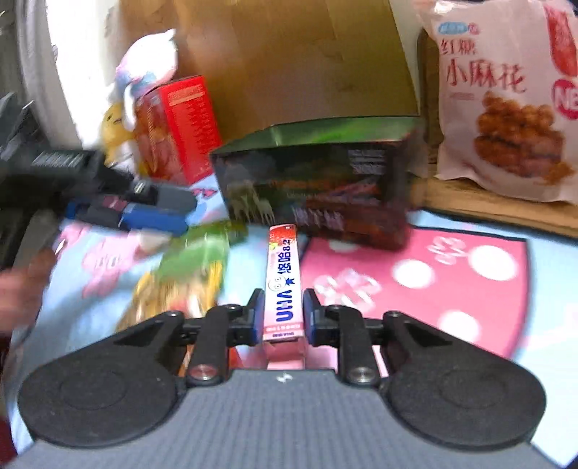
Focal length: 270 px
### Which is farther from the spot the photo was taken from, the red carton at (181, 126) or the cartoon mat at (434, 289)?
The red carton.

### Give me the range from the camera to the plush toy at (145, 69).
39.2 cm.

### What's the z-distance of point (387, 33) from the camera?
25.2 cm.

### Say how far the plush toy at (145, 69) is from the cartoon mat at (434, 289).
54.6 cm.

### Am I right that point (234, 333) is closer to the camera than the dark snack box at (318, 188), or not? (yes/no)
Yes.

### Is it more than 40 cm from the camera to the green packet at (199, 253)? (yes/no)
No.

